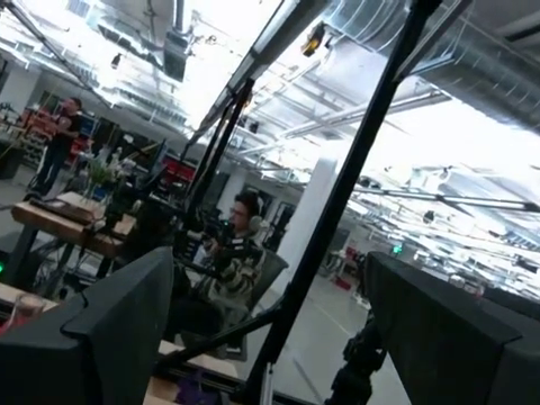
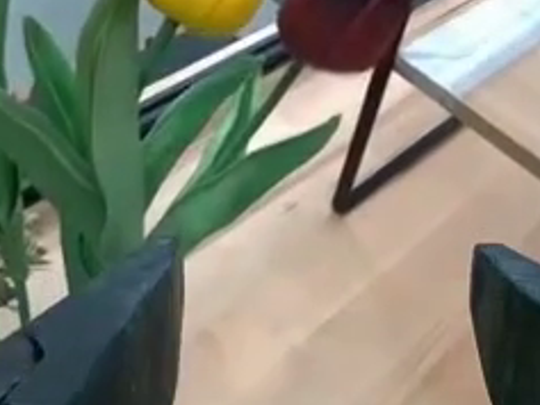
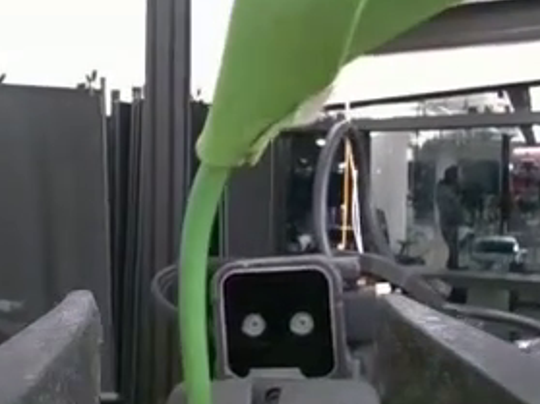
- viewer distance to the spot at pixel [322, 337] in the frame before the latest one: 0.5 m.
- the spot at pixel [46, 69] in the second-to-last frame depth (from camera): 0.2 m.
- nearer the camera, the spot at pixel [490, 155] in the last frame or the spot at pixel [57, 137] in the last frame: The spot at pixel [57, 137] in the last frame.
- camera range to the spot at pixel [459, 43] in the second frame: 0.4 m.
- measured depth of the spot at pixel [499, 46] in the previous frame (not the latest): 0.4 m.
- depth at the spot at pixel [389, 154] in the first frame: 5.3 m.
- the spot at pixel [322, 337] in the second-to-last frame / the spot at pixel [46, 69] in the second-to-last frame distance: 0.3 m.
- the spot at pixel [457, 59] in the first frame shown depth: 2.4 m.
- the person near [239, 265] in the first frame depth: 1.9 m.
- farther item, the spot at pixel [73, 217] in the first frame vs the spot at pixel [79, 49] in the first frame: The spot at pixel [79, 49] in the first frame.
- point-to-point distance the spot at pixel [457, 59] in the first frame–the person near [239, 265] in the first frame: 1.9 m.
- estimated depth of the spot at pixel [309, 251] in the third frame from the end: 0.8 m.
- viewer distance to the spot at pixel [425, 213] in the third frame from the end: 5.4 m.
